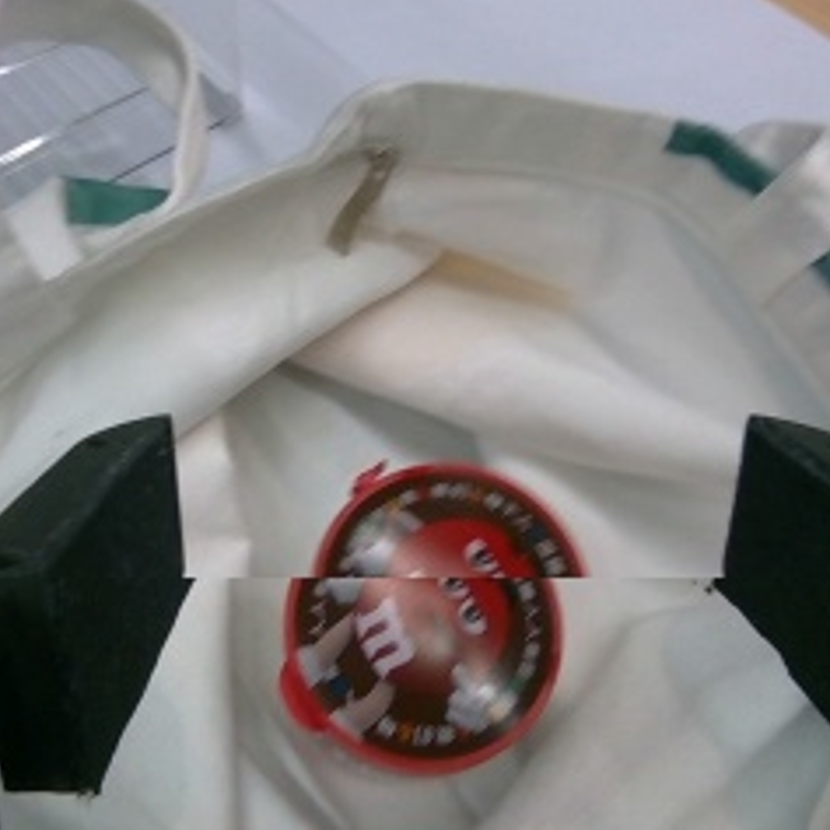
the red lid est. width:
60mm
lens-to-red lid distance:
162mm
